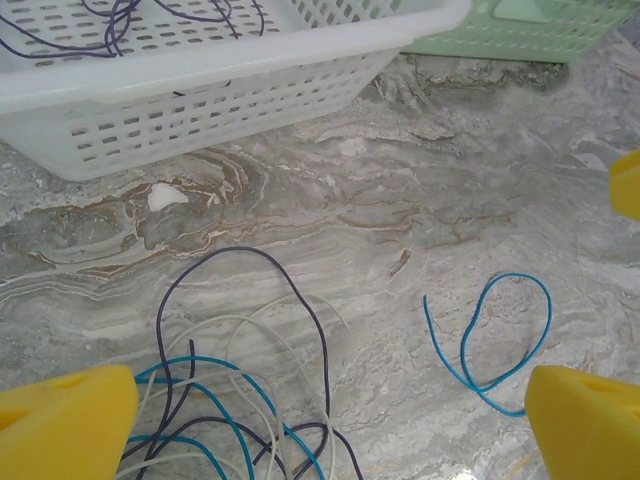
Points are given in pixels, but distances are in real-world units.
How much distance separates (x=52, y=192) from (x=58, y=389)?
0.173 metres

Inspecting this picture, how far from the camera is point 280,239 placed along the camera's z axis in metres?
0.235

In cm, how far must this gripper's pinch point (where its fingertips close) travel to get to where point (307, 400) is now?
11.7

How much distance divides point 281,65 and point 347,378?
15.6 cm

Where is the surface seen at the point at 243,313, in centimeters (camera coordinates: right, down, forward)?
(-4.4, 3.9, 21.0)

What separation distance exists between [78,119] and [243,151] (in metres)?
0.113

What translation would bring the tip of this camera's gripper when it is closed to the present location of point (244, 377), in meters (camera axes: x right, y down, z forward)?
(-0.039, 0.029, 0.091)

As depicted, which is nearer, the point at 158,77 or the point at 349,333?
the point at 158,77

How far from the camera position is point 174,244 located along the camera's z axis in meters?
0.216

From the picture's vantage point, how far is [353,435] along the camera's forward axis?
19.8cm

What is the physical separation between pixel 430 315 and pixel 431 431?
6.5 cm

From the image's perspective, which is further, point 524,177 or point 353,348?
point 524,177

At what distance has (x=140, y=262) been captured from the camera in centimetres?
20.7

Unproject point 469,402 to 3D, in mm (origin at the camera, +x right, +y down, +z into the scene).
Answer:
(83, 93, 223)

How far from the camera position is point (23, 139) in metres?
0.156

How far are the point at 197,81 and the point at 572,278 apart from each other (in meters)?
0.284

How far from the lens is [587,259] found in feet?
0.980

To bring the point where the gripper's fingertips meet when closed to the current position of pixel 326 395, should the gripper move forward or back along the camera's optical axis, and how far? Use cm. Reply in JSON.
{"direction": "forward", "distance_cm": 10.9}

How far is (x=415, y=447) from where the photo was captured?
204 millimetres

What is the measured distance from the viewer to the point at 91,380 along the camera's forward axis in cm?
8.1

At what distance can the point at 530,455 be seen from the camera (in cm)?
21.8

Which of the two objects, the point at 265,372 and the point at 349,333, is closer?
the point at 265,372

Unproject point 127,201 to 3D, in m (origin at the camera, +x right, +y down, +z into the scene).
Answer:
(-0.111, -0.022, 0.220)

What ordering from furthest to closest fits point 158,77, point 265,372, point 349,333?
1. point 349,333
2. point 265,372
3. point 158,77

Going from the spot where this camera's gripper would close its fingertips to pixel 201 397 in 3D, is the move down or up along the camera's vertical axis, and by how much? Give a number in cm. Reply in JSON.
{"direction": "down", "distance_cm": 4.0}

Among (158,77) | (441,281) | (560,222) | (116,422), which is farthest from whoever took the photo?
(560,222)

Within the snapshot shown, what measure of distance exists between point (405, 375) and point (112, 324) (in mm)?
156
